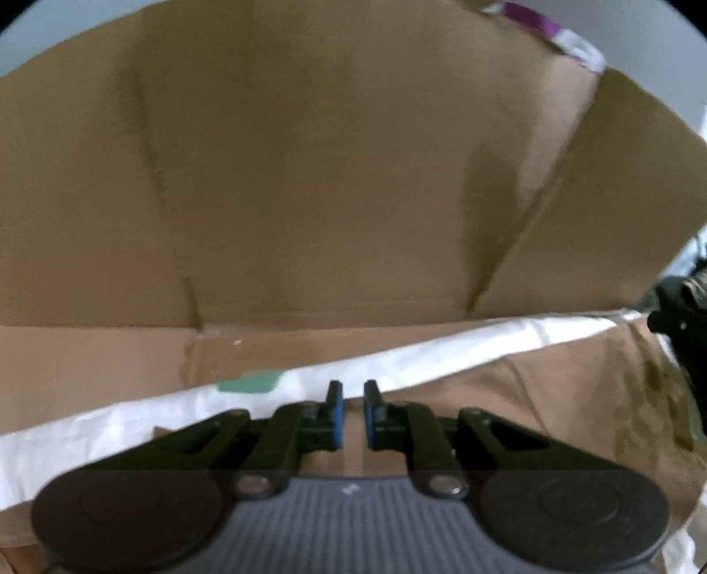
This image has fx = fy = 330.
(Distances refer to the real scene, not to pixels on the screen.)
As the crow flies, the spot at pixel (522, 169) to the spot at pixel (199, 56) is 17.5 cm.
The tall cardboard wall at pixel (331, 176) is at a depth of 15.5 cm.
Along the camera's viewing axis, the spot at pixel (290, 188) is 15.7 cm out.
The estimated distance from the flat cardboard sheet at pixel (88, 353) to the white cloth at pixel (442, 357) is 26.5 cm.
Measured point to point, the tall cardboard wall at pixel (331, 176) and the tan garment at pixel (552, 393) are 19.1 cm apart.
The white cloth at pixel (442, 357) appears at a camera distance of 20.5 cm.
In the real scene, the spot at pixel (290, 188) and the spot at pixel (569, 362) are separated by 22.0 cm, point to point.
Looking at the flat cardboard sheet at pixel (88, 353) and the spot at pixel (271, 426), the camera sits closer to the spot at pixel (271, 426).
